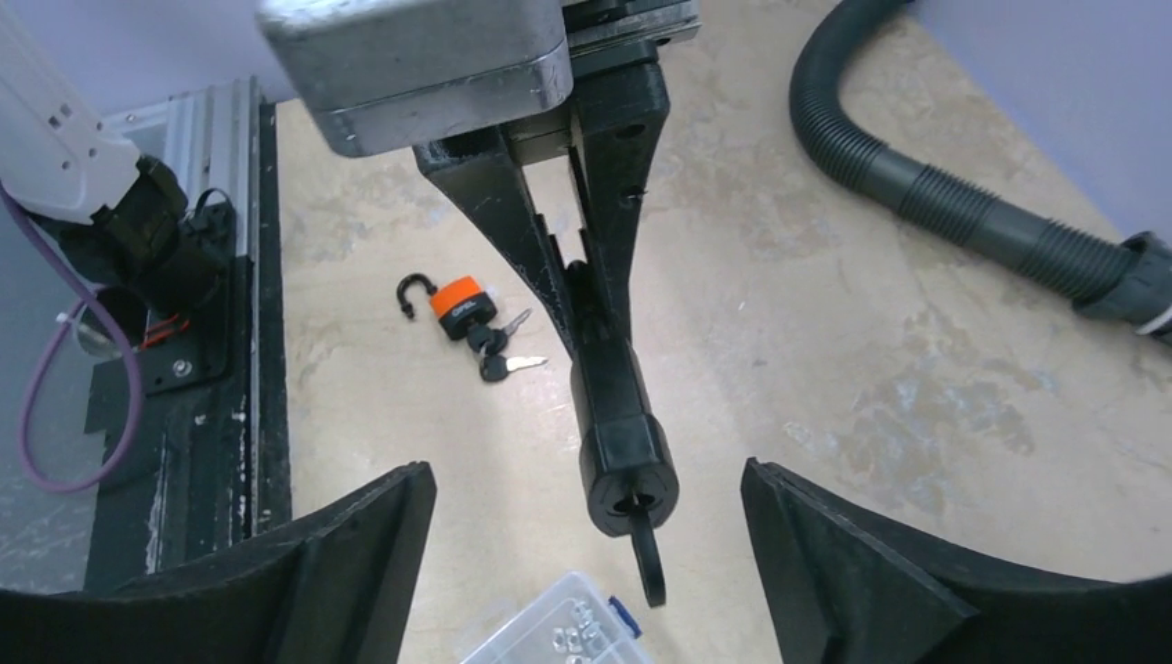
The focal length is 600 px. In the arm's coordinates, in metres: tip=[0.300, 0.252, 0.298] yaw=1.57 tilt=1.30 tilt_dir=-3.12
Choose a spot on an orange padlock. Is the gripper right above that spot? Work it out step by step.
Orange padlock: pixel (460, 303)
Spot straight below the gripper: (600, 540)
Gap right in the image ≈ -0.122 m
Gap up in the image ≈ 0.239 m
Image right, in the arm's axes = (cos(yaw), sin(yaw)) = (cos(1.57), sin(1.57)) = (0.001, 1.000)
Image up, in the arm's axes = (-sin(yaw), cos(yaw)) = (-1.000, 0.001)
Move = gap right × image right + gap up × image up = -0.122 × (0.001, 1.000) + 0.239 × (-1.000, 0.001) = (-0.239, -0.122) m
Target = tip + move = (0.300, 0.252) + (-0.239, -0.122) = (0.061, 0.130) m
Length of the move = √((-0.239)² + (-0.122)²) = 0.268 m
Lined up (within 0.02 m)? 0.268 ≥ 0.02, so no
